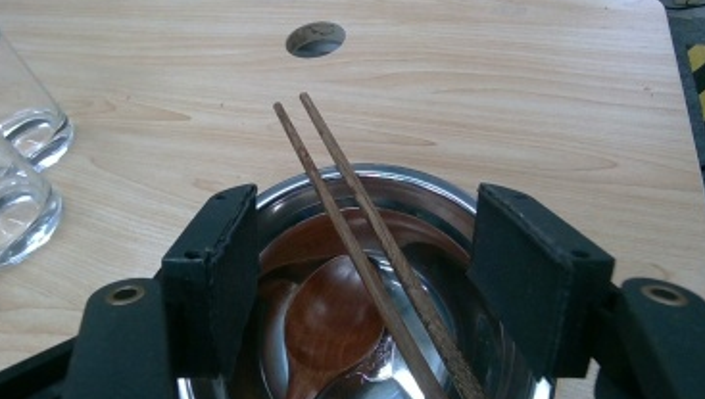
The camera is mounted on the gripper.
(1) Distance of the spot at pixel (623, 328) from the lens? A rough figure will do.
Solution: ~7 centimetres
(2) What's the camera depth reading for the spot at pixel (35, 323)? A rough figure will do.
Solution: ~22 centimetres
(3) depth from camera for the spot at pixel (187, 267)
A rough figure will do.
Solution: ~7 centimetres
